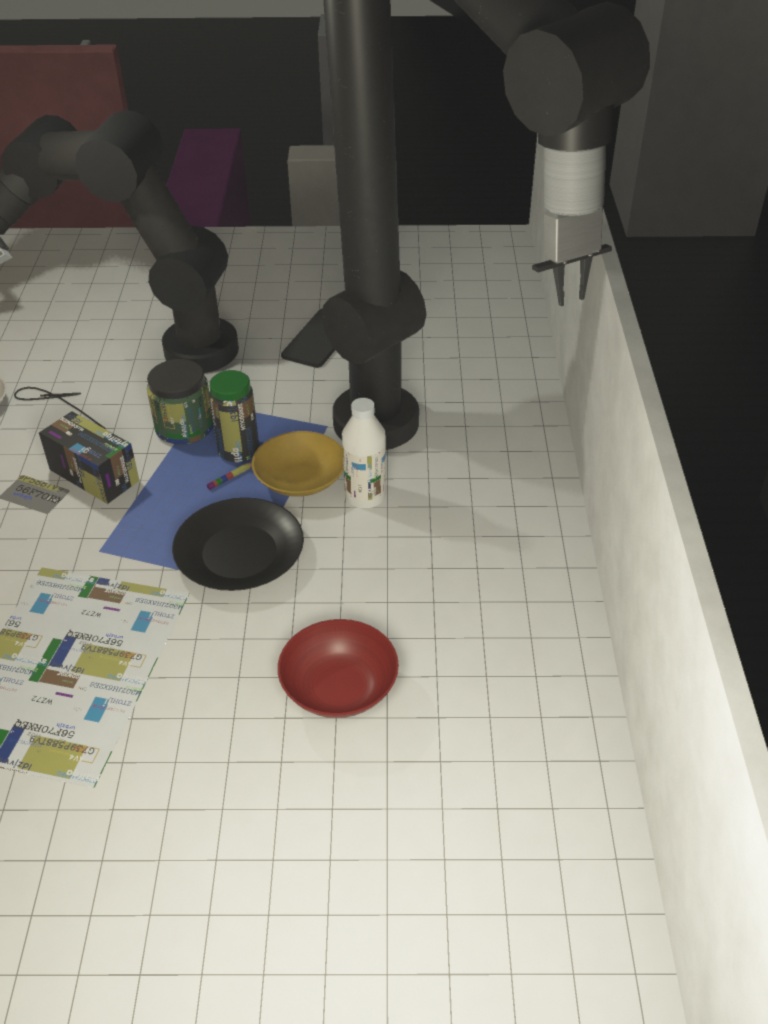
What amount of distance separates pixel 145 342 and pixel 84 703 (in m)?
0.746

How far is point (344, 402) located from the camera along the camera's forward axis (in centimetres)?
162.4

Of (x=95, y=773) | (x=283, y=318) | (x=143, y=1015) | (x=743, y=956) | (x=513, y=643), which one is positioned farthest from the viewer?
(x=283, y=318)

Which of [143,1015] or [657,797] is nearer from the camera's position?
[143,1015]

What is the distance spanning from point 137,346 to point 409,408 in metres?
0.504

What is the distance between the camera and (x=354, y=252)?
55.24 inches

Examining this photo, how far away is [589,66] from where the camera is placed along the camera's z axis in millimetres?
1015

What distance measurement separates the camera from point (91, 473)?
1.490 metres

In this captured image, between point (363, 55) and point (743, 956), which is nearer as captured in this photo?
point (743, 956)

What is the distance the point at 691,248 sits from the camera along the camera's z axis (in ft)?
12.170

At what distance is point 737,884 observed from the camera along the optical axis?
84.4cm

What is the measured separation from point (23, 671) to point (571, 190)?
0.846m

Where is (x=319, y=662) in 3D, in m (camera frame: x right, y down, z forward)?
(-0.078, 0.183, 1.299)

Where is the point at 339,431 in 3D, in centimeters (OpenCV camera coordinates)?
(-6.7, -12.0, 160.0)

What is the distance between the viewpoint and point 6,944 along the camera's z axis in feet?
3.462

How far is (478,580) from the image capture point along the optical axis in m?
1.403

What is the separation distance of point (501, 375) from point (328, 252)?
490 mm
